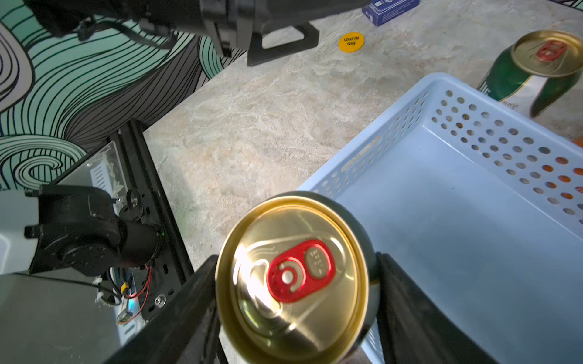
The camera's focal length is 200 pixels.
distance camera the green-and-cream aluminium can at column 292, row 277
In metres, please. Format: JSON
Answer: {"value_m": 0.069}
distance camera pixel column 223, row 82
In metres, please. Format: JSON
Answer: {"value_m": 0.498}
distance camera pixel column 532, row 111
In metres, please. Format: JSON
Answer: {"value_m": 0.204}
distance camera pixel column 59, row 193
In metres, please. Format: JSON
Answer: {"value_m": 0.238}
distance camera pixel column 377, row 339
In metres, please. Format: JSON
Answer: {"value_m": 0.066}
